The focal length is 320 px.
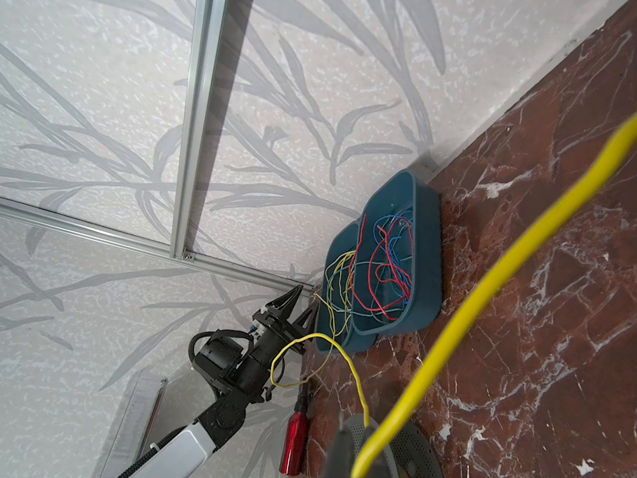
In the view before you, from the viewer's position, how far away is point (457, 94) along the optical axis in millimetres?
464

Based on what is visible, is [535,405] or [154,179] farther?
[154,179]

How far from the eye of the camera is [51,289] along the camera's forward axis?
0.807 metres

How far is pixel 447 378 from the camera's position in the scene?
1.262 feet

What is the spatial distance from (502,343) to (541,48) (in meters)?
0.357

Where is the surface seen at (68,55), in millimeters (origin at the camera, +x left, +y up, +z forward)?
(354, 244, 515)

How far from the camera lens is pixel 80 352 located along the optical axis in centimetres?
77.5

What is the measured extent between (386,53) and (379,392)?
0.481 metres

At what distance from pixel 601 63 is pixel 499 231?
189mm

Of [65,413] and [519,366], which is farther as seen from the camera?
[65,413]

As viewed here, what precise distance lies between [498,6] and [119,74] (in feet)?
1.747

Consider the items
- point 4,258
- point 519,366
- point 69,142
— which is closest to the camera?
point 519,366

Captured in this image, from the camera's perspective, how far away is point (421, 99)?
48.2 cm

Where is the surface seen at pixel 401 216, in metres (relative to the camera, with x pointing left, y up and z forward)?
(-0.153, 0.036, 0.567)

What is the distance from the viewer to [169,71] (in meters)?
0.513

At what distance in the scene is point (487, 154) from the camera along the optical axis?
1.421ft

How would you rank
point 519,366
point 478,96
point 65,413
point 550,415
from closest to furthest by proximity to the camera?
point 550,415 → point 519,366 → point 478,96 → point 65,413

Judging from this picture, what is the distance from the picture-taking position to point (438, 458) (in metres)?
0.362

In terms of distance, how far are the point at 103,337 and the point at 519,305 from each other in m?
0.881

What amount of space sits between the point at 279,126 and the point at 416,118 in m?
0.228

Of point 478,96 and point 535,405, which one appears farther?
point 478,96

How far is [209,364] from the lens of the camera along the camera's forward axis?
0.547 meters

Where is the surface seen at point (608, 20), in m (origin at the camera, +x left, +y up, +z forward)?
(-0.311, 0.218, 0.322)
